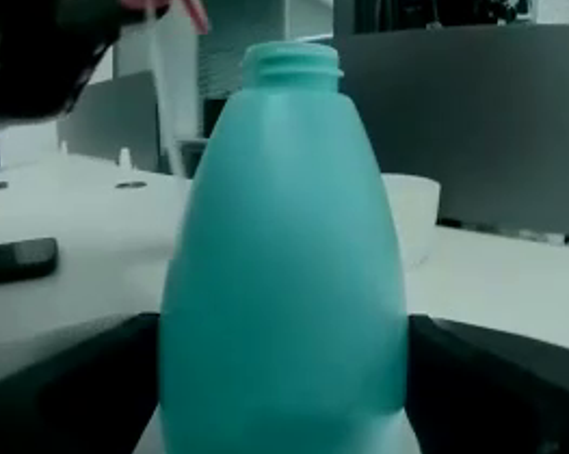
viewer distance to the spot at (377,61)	14.6 in
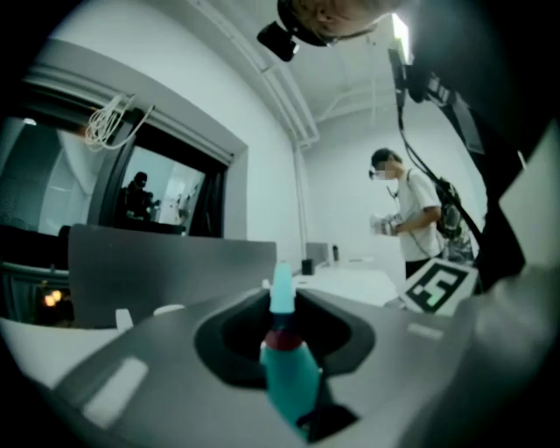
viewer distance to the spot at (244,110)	37.9 in
